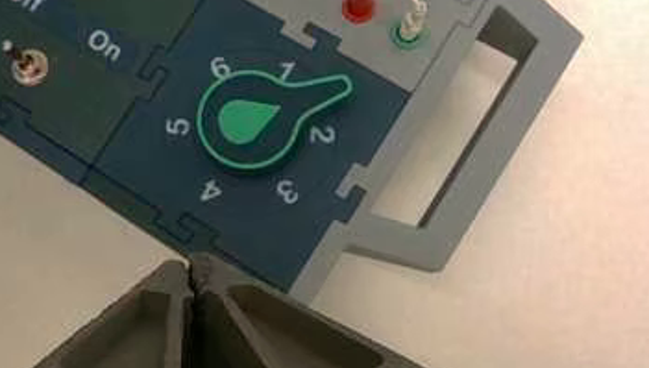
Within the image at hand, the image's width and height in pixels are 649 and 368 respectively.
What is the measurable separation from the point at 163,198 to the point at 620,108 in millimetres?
244

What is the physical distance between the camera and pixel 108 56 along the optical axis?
1.131 feet

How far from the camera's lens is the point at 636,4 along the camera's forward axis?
451mm

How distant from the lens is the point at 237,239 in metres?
0.34

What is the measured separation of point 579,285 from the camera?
0.43 metres

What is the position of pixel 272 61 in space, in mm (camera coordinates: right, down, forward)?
(-24, -54, 349)

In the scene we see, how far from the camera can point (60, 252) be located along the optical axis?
41.4 cm

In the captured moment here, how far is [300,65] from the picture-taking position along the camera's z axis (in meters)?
0.35

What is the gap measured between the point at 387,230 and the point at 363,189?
3.1cm

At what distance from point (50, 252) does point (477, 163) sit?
0.734 feet

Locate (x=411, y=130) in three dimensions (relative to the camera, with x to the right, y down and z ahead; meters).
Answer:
(0.034, -0.023, 0.349)

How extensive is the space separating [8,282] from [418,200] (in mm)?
223

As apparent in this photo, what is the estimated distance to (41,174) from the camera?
0.42 m

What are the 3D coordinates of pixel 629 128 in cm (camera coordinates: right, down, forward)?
(14.9, -2.9, 44.0)

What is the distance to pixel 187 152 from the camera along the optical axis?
1.117 feet

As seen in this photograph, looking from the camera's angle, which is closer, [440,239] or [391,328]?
[440,239]

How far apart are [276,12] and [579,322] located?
214 millimetres

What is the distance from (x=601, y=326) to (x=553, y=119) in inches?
4.13

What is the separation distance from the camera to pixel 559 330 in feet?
1.39

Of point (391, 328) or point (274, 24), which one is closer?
point (274, 24)
